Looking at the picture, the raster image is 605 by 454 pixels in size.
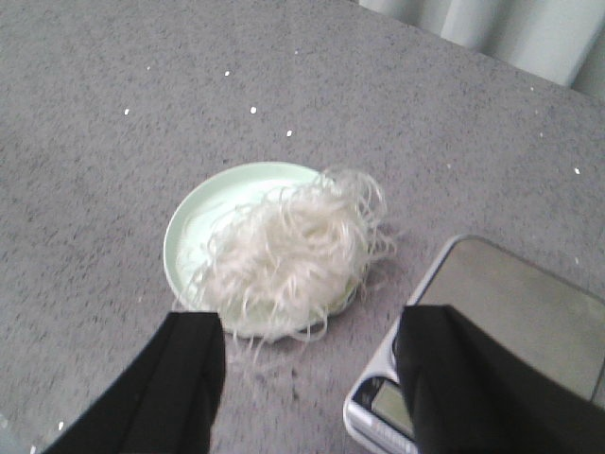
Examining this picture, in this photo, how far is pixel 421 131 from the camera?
1.737 ft

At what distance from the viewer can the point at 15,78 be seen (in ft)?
1.89

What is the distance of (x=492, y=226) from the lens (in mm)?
455

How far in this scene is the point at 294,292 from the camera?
0.33 m

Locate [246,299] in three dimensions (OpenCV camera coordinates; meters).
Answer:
(-0.040, 0.062, 0.346)

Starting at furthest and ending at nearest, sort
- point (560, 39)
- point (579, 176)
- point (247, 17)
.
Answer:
1. point (247, 17)
2. point (560, 39)
3. point (579, 176)

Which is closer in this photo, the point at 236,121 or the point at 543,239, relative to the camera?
the point at 543,239

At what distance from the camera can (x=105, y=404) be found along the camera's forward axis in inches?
2.97

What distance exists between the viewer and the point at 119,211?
464mm

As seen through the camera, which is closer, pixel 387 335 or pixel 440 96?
pixel 387 335

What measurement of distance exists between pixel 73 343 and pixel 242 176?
0.693 ft

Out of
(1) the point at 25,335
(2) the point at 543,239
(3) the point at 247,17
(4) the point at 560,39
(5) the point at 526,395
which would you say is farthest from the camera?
(3) the point at 247,17

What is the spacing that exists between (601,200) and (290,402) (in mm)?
369

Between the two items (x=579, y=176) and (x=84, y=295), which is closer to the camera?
(x=84, y=295)

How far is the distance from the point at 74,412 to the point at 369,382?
224 mm

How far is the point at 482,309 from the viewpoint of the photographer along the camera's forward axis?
366mm

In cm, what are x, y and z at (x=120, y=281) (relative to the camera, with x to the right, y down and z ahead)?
(-16.0, 5.8, 41.9)

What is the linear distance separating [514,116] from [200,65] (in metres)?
0.39

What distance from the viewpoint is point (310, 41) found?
2.057ft

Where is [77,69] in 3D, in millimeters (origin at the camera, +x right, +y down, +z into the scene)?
(-279, -183, 588)

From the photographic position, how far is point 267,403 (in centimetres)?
36.0

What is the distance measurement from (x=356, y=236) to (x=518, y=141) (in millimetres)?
276

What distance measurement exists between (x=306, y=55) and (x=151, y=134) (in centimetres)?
22.8
